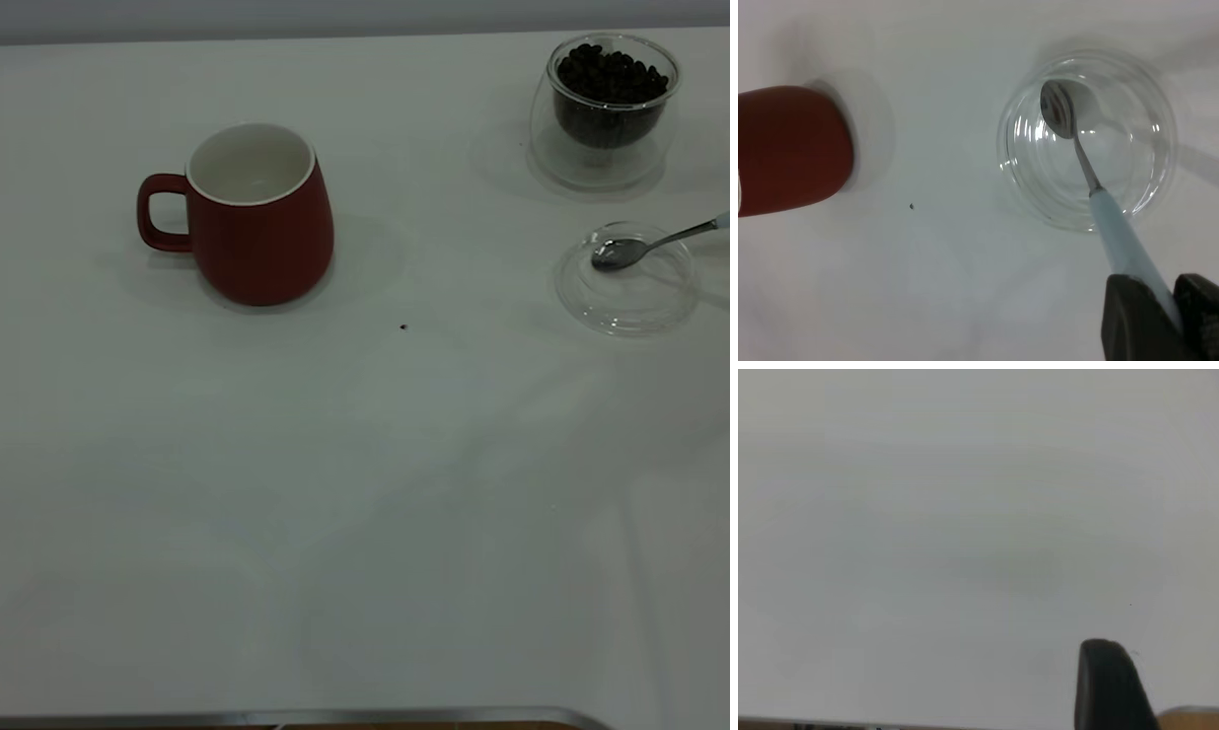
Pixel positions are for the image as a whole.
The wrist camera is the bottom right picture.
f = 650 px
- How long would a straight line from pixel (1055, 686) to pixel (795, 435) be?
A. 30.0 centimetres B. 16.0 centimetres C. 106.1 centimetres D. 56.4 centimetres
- A
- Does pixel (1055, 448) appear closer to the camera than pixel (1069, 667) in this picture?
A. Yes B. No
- B
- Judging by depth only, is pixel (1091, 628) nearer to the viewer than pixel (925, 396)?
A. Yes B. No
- A
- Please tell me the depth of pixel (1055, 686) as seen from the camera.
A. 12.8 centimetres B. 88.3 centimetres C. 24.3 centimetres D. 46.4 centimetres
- D
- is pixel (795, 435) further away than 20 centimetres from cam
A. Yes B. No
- A
